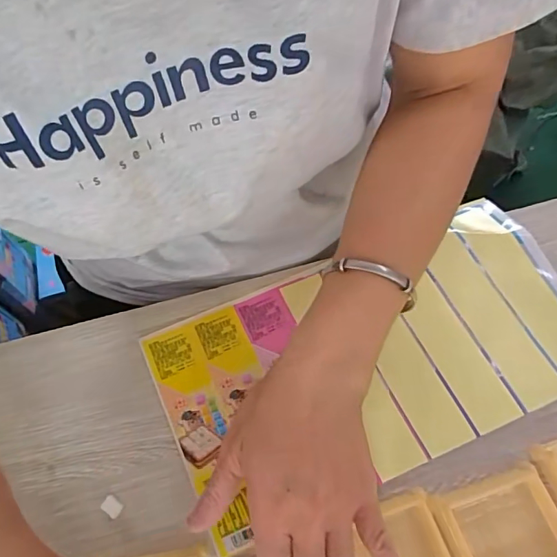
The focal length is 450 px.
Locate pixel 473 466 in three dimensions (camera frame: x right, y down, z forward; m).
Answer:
(0.139, 0.138, 0.334)

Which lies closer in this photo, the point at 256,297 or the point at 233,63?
the point at 233,63

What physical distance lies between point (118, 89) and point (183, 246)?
16.4cm

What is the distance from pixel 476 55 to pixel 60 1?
230mm

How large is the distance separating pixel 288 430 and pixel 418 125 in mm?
208

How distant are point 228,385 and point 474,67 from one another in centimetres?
26.3

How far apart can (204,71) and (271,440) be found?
19.3cm

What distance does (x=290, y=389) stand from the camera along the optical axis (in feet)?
0.84

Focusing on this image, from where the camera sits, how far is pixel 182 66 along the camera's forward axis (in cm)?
21.2

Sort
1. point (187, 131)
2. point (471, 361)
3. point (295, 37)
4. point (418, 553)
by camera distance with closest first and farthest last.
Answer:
point (295, 37) → point (187, 131) → point (418, 553) → point (471, 361)

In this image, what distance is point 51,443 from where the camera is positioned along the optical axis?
1.056 ft

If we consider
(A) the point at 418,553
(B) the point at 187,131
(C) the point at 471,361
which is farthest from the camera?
(C) the point at 471,361

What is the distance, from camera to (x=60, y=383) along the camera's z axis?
341mm

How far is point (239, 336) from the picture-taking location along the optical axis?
1.196 ft

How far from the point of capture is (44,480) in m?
0.31

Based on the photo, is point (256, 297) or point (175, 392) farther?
point (256, 297)

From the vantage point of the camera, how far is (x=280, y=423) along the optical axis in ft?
0.82

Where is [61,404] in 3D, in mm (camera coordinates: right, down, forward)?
(-173, 101, 334)

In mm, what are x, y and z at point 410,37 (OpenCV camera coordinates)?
(67, -126, 259)

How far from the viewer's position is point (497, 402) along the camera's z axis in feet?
1.15

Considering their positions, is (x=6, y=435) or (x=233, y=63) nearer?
(x=233, y=63)

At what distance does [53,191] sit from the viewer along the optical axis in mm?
214

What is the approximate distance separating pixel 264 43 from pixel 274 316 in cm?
21.7
